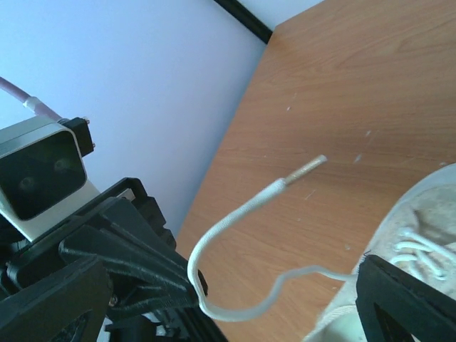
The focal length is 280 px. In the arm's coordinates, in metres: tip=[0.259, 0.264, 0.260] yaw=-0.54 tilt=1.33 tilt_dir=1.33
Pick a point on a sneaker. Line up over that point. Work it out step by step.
Sneaker: at (415, 236)
Spot straight below the gripper: right of the picture
Error right in the picture ≈ 0.010 m (measured parallel to the ground, though from here the point appears left of the landing spot)
Error up in the picture ≈ 0.078 m
Picture right, in the arm's axes = (cos(yaw), sin(yaw)) = (cos(-0.54), sin(-0.54)) = (0.858, -0.514)
Picture up, in the arm's axes = (-sin(yaw), cos(yaw)) = (0.514, 0.858)
Move = error right × picture right + error up × picture up = 0.010 × (0.858, -0.514) + 0.078 × (0.514, 0.858) = (0.049, 0.062) m
Target = tip + move = (0.259, 0.264) + (0.049, 0.062) = (0.308, 0.326) m
Length of the move = √(0.049² + 0.062²) = 0.079 m
Lined up already (within 0.02 m)? 0.079 ≥ 0.02, so no
